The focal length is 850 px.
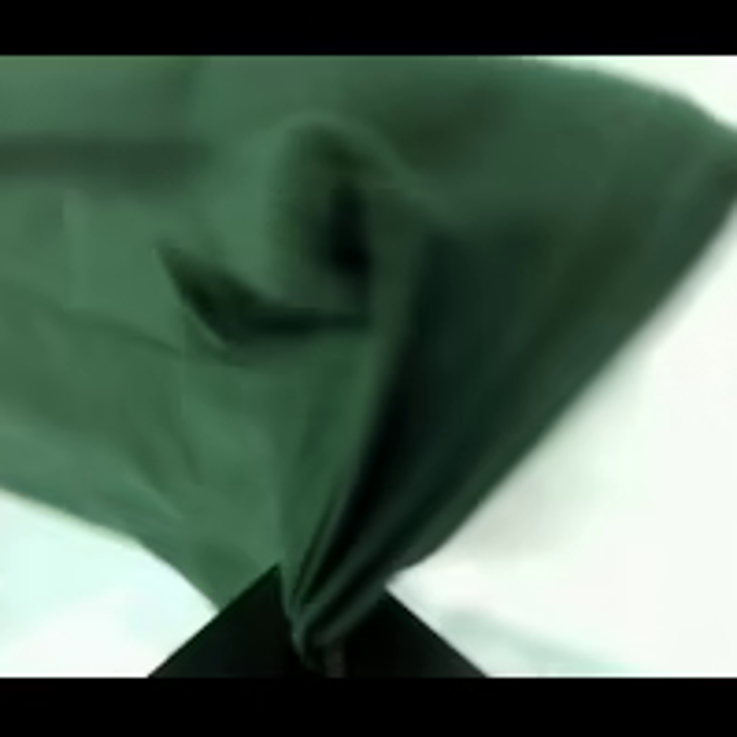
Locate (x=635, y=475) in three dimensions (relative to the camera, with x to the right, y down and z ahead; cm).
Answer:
(6.3, 2.6, 20.5)

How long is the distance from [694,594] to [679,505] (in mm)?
24

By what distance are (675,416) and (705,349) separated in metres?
0.017

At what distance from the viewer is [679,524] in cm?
20.3

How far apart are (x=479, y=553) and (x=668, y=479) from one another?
5.7 cm

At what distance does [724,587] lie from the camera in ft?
0.669

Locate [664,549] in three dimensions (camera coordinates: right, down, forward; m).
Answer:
(0.071, 0.044, 0.208)

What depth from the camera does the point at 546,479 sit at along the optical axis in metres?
0.208

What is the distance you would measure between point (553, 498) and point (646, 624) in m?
0.041

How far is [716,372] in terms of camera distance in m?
0.187

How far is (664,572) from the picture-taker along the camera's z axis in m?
0.210

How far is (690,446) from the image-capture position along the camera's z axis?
0.195 metres

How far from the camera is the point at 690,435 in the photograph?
0.194m

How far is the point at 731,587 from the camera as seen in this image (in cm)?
20.3

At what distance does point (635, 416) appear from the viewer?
0.639ft

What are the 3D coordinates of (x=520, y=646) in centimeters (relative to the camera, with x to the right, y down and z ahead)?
(4.3, 7.9, 24.1)
